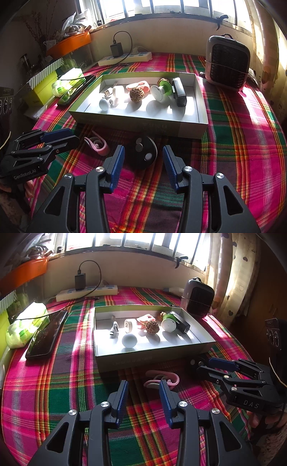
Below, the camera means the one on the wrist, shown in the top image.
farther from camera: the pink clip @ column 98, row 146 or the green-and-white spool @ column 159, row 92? It's the green-and-white spool.
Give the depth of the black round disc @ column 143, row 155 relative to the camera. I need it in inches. It's about 5.0 in away.
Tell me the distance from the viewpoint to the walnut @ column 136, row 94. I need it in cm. Somewhere near 20.5 cm.
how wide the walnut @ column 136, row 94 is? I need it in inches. Just about 1.1 in.
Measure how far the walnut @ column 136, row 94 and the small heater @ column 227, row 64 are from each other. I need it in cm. approx 21.8 cm
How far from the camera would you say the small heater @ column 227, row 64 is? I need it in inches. Roughly 6.7 in from the viewpoint.
